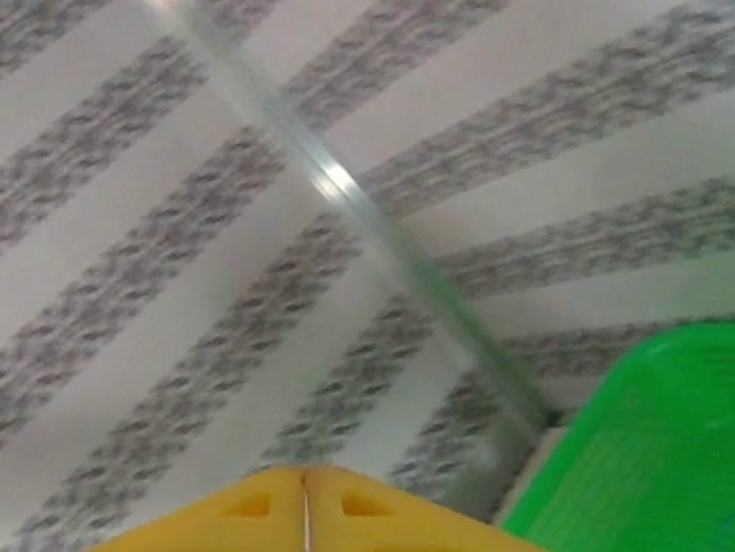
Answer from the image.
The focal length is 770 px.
* **the spot at pixel 611,170 distance from lens (mm):** 657
* **the spot at pixel 232,504 distance from lens (mm):** 82
* **the spot at pixel 621,387 distance from lens (mm):** 741
* **the spot at pixel 55,216 distance from lens (mm):** 746
* **the spot at pixel 578,543 distance from lens (mm):** 703
* **the spot at pixel 385,403 distance from lens (mm):** 911
